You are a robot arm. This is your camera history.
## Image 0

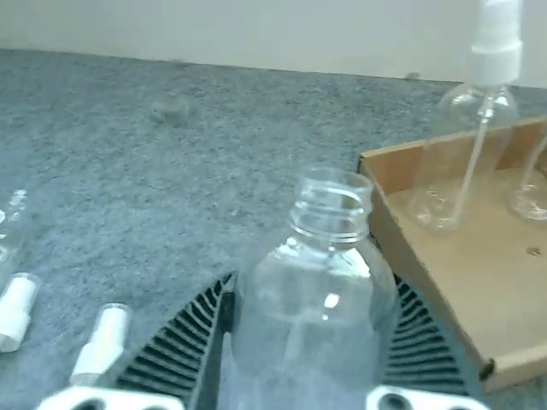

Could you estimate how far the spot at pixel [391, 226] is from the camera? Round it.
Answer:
9 inches.
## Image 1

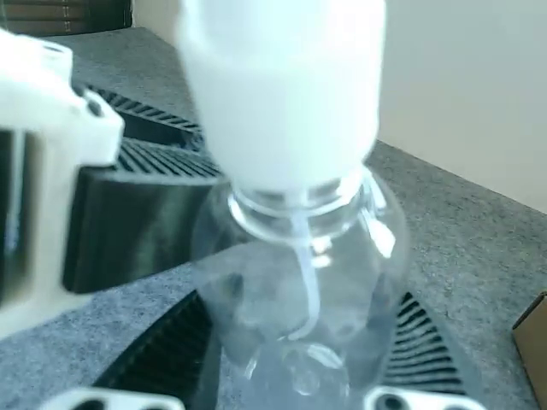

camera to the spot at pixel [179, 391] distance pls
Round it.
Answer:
3 inches.
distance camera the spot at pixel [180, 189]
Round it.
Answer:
3 inches.
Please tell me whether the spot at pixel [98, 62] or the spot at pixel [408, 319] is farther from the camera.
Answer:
The spot at pixel [98, 62].
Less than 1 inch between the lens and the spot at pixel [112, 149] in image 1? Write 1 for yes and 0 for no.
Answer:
0
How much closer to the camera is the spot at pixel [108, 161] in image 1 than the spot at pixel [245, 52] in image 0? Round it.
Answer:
14 inches.
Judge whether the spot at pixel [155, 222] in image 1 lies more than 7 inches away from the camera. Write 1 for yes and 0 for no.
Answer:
0
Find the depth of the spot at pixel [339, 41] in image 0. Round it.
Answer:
16 inches.
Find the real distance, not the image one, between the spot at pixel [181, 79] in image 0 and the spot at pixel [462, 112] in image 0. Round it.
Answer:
13 inches.
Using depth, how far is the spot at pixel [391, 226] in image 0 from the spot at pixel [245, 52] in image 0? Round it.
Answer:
12 inches.
